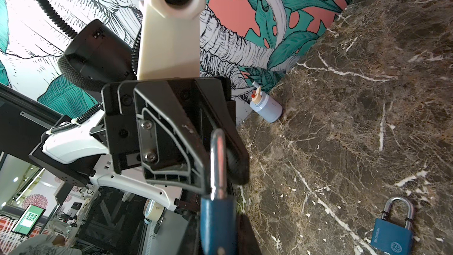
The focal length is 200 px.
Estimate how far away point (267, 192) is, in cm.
46.2
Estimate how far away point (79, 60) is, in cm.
18.8
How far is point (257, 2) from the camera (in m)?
0.595
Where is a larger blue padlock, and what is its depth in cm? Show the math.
Position in the image: (392, 237)
Edge pixels: (389, 253), (401, 197)
Apparent size = √((401 - 389)² + (253 - 197)²) = 57 px
True size ≈ 7.0 cm
Depth = focal length × true size / apparent size = 200 × 7.0 / 57 = 24.6 cm
